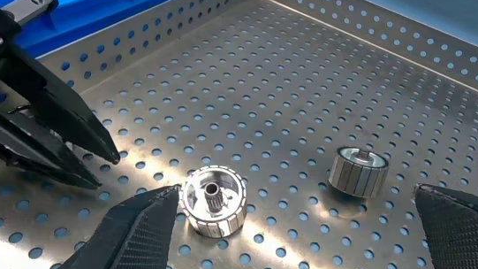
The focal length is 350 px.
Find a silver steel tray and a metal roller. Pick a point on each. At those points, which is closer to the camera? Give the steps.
Silver steel tray: pixel (266, 69), depth ≈ 34.0 cm
Metal roller: pixel (359, 172), depth ≈ 22.2 cm
Comparison: 22.2 < 34.0
Closer to the camera: metal roller
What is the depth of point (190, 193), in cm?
20.5
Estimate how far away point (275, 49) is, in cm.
36.8
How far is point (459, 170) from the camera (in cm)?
29.5
